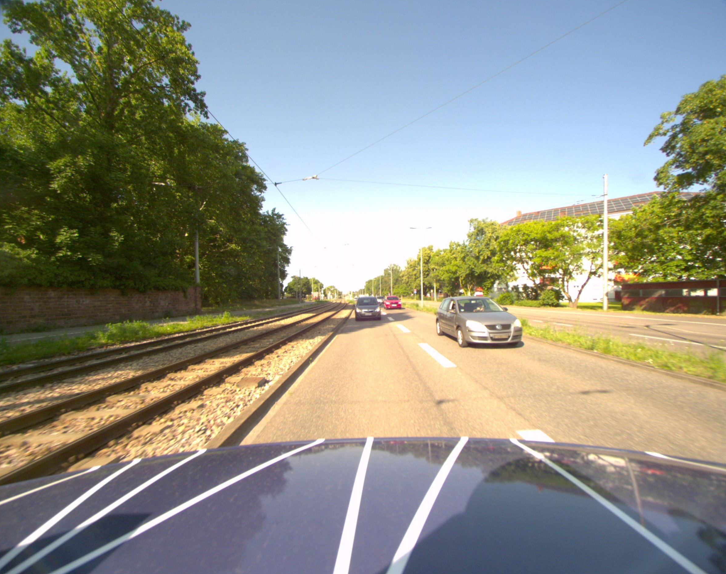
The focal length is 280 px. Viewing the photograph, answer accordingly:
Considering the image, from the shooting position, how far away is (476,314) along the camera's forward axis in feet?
28.8

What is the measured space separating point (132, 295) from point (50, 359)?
11.0m

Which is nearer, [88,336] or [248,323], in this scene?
[88,336]

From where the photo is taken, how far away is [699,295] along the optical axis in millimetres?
17054

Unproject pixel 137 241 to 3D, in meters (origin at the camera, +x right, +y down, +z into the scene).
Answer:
(-14.69, -2.92, 18.86)

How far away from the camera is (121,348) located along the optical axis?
32.3ft

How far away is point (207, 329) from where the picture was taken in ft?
48.5

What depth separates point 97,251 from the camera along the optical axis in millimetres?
15303

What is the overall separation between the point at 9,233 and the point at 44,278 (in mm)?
2063

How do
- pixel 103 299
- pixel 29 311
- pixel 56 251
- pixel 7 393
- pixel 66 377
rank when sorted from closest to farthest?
pixel 7 393
pixel 66 377
pixel 29 311
pixel 56 251
pixel 103 299

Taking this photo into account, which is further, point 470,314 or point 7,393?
point 470,314

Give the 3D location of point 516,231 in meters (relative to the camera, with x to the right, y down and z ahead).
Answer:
(15.54, -5.58, 27.93)

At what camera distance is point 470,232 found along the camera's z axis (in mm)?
43237

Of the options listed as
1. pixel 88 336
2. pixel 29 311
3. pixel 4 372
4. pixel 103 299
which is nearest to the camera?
pixel 4 372

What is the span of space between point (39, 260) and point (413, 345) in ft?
53.1

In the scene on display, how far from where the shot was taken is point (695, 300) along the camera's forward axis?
1722cm

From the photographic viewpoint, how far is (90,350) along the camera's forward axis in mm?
8952

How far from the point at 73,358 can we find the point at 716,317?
27.6 m

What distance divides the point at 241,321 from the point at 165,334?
6.75m

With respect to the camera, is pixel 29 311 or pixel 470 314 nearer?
pixel 470 314

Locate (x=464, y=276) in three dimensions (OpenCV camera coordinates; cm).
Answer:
(1655, -156, 4487)

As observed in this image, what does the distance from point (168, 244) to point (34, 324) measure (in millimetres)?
8683

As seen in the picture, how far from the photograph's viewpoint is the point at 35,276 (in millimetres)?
12015
